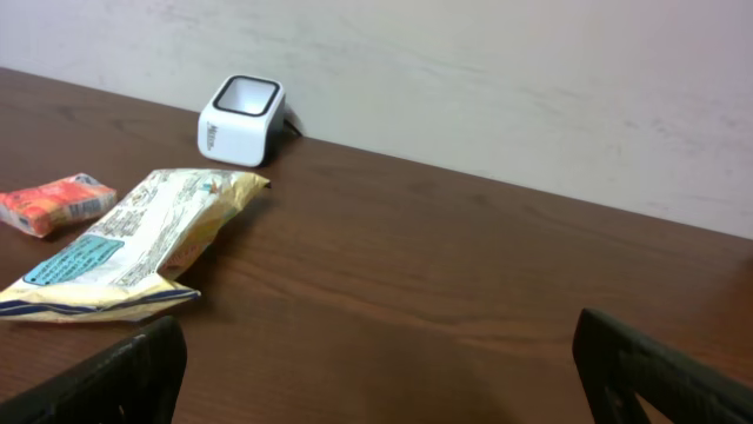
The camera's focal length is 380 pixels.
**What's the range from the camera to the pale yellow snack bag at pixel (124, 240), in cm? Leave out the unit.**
29.7

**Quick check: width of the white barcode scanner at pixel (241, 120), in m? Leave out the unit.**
0.107

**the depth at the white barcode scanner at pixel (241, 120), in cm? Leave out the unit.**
47.9

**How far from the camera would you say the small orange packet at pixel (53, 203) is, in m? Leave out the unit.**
0.321

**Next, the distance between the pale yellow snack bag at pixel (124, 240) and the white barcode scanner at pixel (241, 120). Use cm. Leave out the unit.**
23.0

